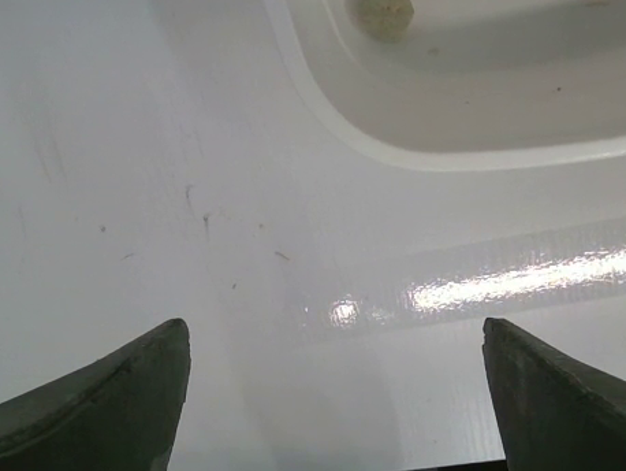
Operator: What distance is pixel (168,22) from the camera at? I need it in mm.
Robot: 285 millimeters
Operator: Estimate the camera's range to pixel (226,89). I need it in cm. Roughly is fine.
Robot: 29 centimeters
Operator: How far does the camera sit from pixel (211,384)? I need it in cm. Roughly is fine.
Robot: 36 centimeters
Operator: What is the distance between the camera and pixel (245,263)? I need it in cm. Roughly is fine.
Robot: 33 centimeters
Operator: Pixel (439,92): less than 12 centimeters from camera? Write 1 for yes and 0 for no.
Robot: 0
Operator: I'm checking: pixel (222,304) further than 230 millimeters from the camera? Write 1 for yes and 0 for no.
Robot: 1
